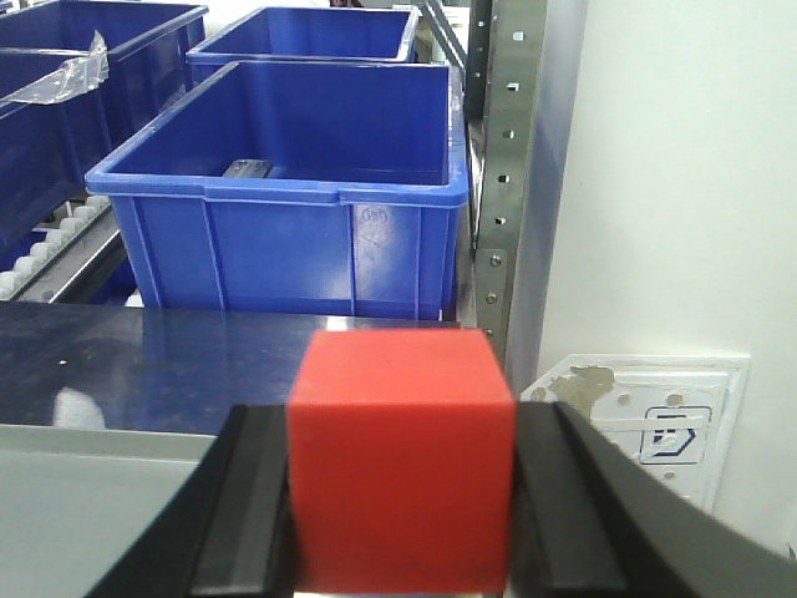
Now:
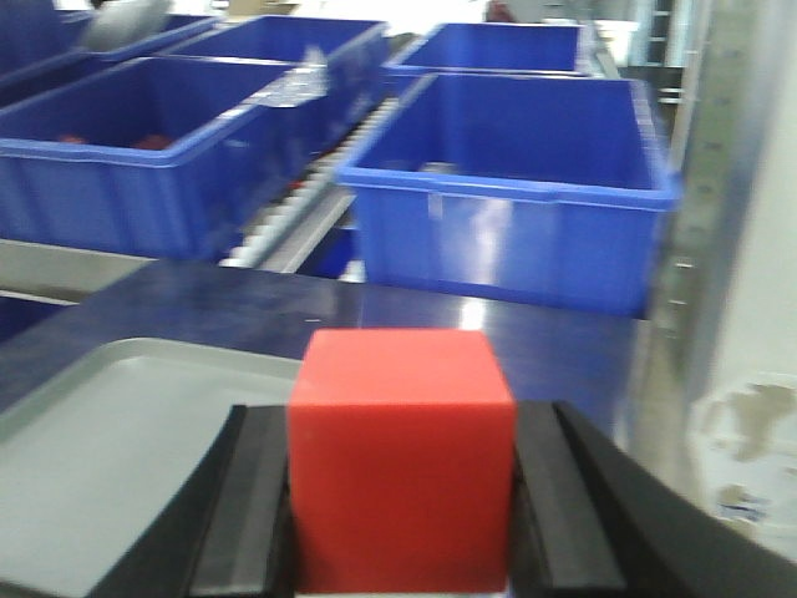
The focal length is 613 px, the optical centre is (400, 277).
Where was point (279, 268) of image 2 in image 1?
[45, 297]
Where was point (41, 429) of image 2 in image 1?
out of view
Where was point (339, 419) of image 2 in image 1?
moved
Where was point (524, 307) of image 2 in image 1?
[324, 319]
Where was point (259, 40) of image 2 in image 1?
[54, 28]
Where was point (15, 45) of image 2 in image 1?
out of view
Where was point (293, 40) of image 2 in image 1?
[95, 27]
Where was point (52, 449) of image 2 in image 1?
out of view
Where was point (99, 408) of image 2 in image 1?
out of view
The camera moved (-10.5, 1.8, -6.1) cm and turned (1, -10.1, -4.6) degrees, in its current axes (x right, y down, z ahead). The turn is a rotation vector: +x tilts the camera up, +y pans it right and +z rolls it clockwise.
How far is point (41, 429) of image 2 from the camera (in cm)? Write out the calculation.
Same point in image 1: out of view, so can't triangulate
Estimated depth ≈ 46.2 cm
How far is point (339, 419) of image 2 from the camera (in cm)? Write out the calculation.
Same point in image 1: it moved, so can't triangulate
Estimated depth ≈ 8.6 cm
